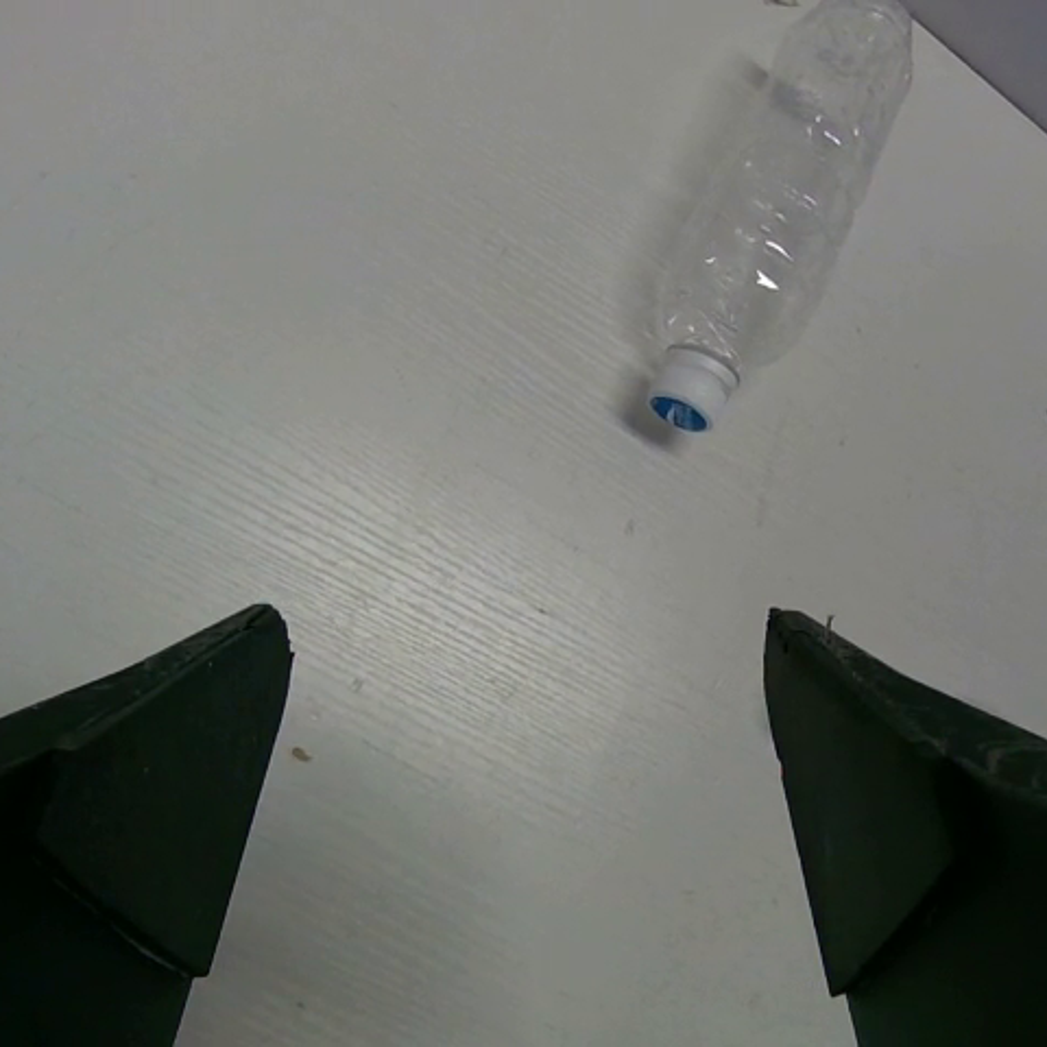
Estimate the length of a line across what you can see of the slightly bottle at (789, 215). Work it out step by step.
Actual size ~ 6.4 cm
Endpoints: (714, 177), (841, 241)
Apparent size = sqrt((841 - 714)**2 + (241 - 177)**2) = 142 px
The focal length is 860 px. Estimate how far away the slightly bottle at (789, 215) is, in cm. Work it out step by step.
Distance from the camera = focal length * actual size / apparent size = 860 * 6.4 / 142 = 38.8 cm
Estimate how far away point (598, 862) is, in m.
0.320
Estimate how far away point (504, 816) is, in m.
0.311
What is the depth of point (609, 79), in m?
0.393
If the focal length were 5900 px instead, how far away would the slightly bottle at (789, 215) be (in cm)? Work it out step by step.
Distance from the camera = focal length * actual size / apparent size = 5900 * 6.4 / 142 = 265.9 cm
